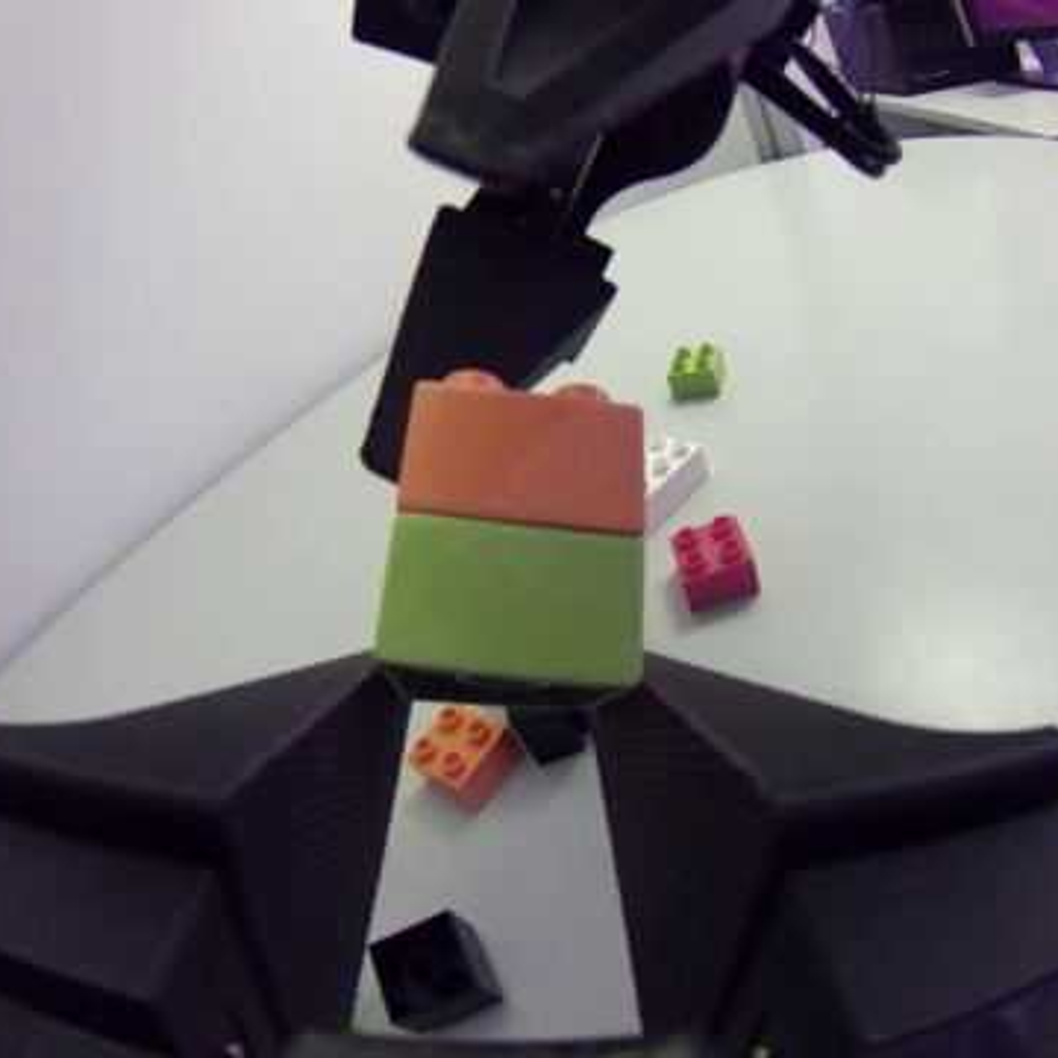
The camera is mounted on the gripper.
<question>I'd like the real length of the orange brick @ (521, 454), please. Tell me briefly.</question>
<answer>That's around 1.3 inches.</answer>
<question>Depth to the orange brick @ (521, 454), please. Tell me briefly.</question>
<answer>Approximately 3.5 inches.</answer>
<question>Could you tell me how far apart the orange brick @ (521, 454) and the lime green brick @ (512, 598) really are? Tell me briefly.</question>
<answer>My estimate is 0.8 inches.</answer>
